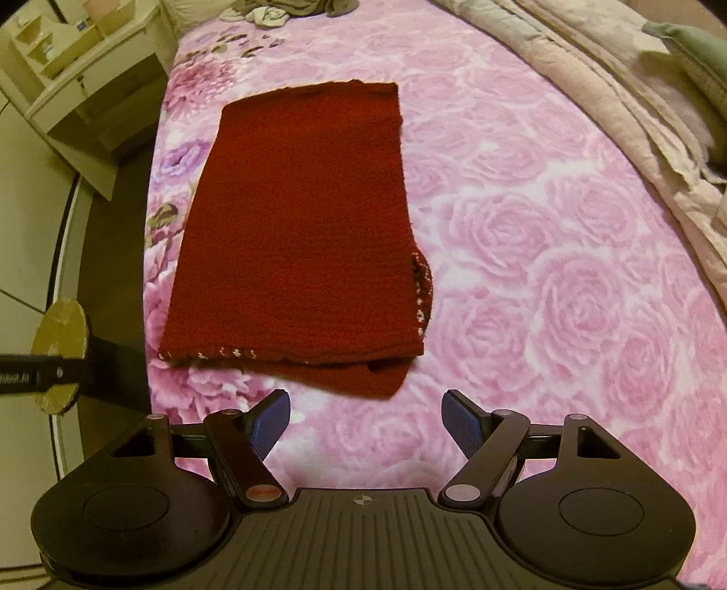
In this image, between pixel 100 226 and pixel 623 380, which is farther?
pixel 100 226

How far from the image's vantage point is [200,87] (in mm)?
525

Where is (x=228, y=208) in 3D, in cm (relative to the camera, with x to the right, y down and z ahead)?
(-15.3, -11.8, 35.9)

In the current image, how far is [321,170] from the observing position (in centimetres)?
35.3

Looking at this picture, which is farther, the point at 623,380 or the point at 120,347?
the point at 120,347

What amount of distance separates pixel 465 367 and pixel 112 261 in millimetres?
1396

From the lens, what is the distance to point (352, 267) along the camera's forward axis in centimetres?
30.5

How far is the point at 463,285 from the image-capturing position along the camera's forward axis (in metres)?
0.32

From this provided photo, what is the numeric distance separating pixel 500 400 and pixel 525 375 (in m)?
0.03

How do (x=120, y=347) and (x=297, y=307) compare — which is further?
(x=120, y=347)

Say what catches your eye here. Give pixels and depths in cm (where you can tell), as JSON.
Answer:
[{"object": "bunched quilt", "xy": [636, 100]}, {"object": "dark red knitted garment", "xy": [304, 236], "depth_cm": 32.5}, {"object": "pink rose-patterned bed cover", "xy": [545, 253], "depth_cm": 32.5}]

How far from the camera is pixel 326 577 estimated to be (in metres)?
0.04

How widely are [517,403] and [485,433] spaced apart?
0.687 ft

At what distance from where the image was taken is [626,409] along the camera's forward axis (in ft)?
0.83

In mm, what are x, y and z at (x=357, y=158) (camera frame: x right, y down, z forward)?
(-4, -171, 353)

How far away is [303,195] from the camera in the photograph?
0.34 m

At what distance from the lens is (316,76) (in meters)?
0.48

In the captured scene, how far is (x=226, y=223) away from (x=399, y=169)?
20.0 cm
